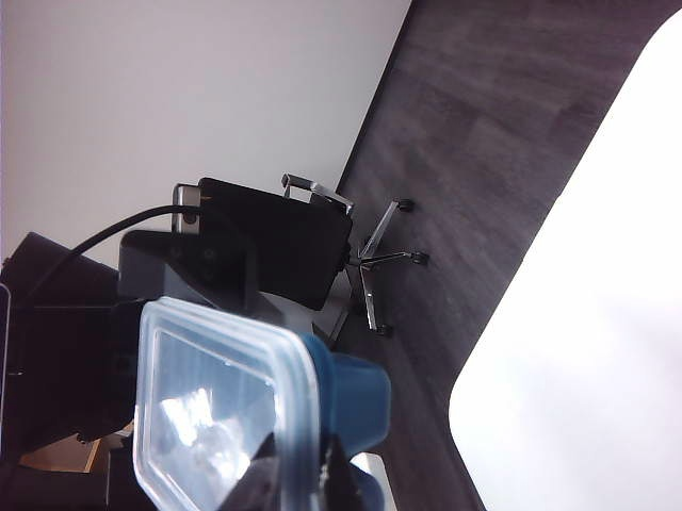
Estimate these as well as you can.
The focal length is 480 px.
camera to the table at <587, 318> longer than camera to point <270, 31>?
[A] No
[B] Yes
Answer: [A] No
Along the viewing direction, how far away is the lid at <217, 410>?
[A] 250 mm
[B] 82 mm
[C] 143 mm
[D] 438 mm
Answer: [C] 143 mm
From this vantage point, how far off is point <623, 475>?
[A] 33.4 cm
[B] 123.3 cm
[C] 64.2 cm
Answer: [A] 33.4 cm
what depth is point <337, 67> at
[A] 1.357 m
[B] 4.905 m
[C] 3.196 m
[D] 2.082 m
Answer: [C] 3.196 m
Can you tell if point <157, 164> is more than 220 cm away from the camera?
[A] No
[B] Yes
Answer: [B] Yes
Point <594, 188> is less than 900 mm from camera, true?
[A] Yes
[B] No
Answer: [A] Yes
